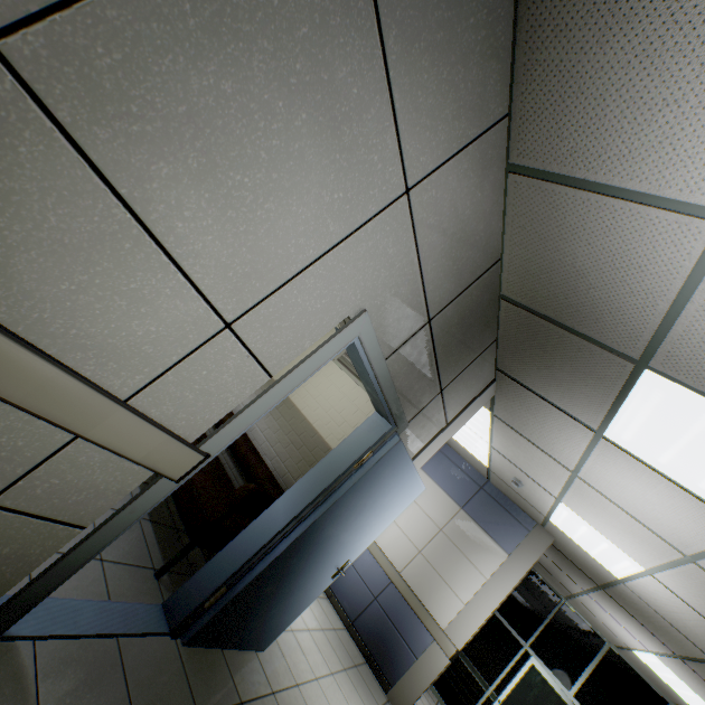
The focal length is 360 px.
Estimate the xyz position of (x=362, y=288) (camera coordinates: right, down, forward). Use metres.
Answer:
(0.05, -0.32, 1.79)

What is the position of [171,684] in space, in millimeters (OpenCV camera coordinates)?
(-1081, 1984, 2133)

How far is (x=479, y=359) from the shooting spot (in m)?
3.20

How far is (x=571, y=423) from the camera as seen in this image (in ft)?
10.2

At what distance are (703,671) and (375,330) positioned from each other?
6.29m

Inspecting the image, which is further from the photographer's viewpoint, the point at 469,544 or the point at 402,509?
the point at 469,544

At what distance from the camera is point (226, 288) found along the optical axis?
134cm

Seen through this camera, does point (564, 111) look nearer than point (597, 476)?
Yes

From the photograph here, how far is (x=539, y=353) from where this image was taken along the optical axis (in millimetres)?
2809

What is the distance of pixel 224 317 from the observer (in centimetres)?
140

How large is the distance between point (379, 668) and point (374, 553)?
1466 mm

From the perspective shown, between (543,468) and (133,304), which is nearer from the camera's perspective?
(133,304)

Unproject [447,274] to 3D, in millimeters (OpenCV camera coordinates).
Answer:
(576, -474, 2188)

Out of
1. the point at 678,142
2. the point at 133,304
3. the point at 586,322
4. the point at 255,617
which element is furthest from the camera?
the point at 255,617

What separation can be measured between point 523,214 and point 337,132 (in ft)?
4.30

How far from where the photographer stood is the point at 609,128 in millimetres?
1481

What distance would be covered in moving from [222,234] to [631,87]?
160 cm

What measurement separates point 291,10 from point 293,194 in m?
0.49

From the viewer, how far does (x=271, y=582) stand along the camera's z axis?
8.73 ft

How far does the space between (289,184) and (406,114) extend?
0.58 m

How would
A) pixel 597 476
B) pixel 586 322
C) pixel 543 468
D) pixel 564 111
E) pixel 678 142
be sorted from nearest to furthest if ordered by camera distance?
1. pixel 678 142
2. pixel 564 111
3. pixel 586 322
4. pixel 597 476
5. pixel 543 468

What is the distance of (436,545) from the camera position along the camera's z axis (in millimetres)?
5903

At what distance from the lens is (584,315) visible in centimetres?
222
